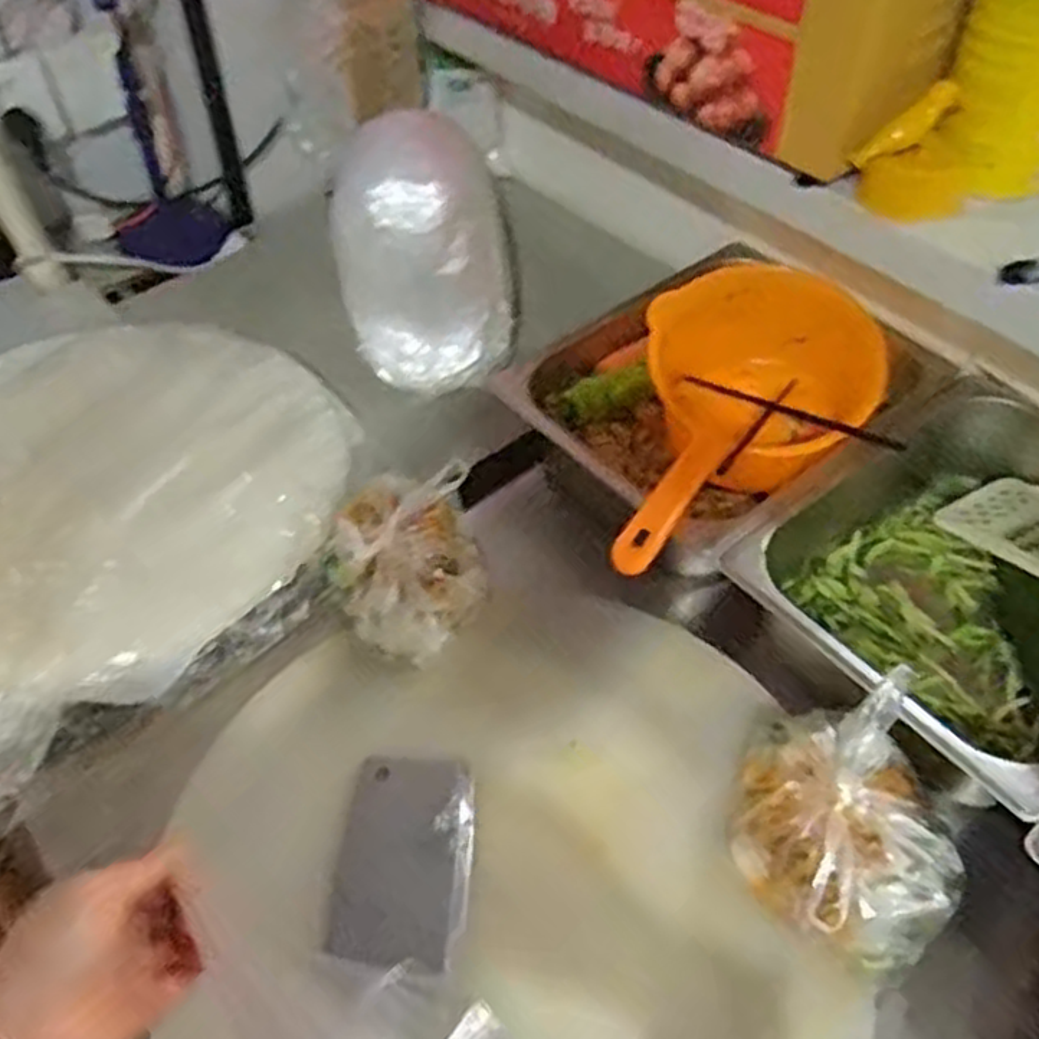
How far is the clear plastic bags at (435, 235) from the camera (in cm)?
86.0
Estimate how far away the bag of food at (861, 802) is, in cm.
59.6
